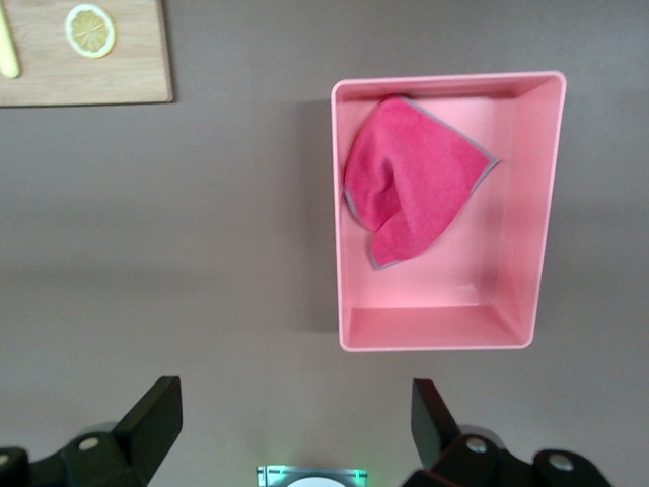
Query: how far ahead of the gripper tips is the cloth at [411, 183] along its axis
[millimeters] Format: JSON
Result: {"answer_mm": 350}
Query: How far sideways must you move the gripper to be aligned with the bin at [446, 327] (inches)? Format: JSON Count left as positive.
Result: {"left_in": -6.9}
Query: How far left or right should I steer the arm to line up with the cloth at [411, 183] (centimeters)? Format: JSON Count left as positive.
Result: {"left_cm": -12.2}
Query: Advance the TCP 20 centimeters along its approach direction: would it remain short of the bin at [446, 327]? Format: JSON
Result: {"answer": true}
